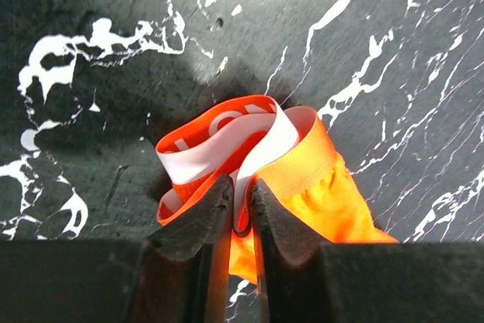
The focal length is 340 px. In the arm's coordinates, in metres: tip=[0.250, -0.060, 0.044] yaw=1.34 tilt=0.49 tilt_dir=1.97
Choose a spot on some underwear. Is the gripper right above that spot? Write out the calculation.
Underwear: at (251, 142)
Where the gripper would land: (241, 181)
Offset right in the image ≈ 0.008 m
Offset up in the image ≈ 0.016 m
Image right, in the arm's axes = (cos(yaw), sin(yaw)) = (cos(1.34), sin(1.34)) = (0.229, 0.973)
Image up, in the arm's axes = (-sin(yaw), cos(yaw)) = (-0.973, 0.229)
Move = offset right × image right + offset up × image up = 0.008 × (0.229, 0.973) + 0.016 × (-0.973, 0.229) = (-0.014, 0.011) m
Goal = tip + move = (0.250, -0.060) + (-0.014, 0.011) = (0.236, -0.049) m
Length of the move = √((-0.014)² + 0.011²) = 0.018 m
Lined up (within 0.02 m)? 0.018 < 0.02, so yes
